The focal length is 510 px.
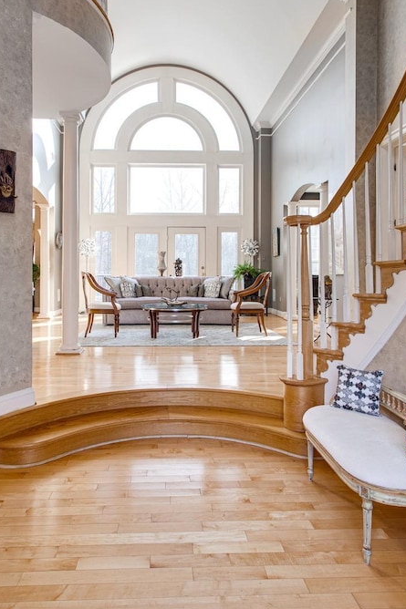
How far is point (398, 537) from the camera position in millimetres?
2646

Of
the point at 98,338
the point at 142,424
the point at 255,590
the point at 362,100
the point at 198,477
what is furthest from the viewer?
the point at 98,338

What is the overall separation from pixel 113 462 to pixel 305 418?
1.37 meters

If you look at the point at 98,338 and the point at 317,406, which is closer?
the point at 317,406

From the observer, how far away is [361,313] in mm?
3520

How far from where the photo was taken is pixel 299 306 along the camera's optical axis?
3.75 m

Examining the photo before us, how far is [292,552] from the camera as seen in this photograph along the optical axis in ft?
8.07

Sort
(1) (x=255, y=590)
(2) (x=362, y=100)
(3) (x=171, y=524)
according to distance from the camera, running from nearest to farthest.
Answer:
(1) (x=255, y=590), (3) (x=171, y=524), (2) (x=362, y=100)

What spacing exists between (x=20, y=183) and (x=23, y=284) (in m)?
0.74

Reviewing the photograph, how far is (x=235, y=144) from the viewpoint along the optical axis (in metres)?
11.9

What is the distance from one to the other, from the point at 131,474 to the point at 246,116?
33.5 feet

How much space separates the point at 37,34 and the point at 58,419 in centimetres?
307

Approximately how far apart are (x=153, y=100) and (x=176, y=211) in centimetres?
271

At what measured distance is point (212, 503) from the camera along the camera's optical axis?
9.68 feet

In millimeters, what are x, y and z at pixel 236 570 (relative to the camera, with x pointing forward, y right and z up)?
(2298, 147, -1173)

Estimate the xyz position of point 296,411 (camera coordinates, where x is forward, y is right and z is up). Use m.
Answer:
(3.72, 0.67, -0.77)

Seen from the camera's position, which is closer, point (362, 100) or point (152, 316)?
point (362, 100)

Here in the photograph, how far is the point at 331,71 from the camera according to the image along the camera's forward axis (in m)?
7.12

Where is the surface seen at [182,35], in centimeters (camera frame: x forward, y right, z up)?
(1021, -44, 559)

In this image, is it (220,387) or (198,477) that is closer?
(198,477)

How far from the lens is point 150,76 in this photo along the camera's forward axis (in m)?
11.7

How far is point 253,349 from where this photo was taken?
6.45 m

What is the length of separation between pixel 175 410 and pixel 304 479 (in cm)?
128
